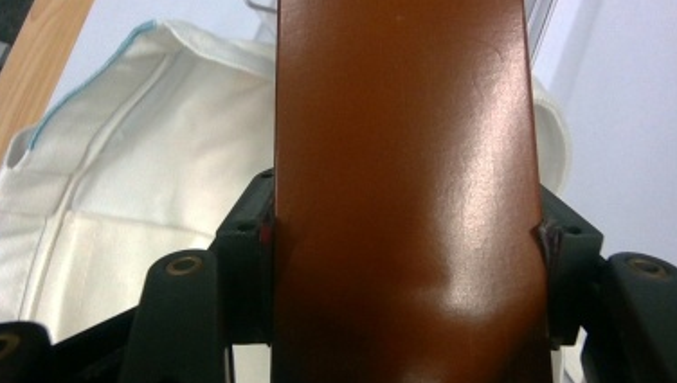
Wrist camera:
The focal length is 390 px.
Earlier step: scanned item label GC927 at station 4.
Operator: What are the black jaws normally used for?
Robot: They are normally used for gripping and holding objects.
Operator: How much distance separates the camera from the brown box at 406,164, in millimeters? Format: JSON
Robot: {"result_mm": 82}
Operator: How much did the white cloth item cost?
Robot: I can't tell its price from the photo.
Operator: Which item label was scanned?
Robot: The scanned item label was GC927.
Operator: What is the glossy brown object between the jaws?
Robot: Box
Operator: Let me know the depth of the white bag at 126,184. In millimeters, please. Format: JSON
Robot: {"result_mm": 244}
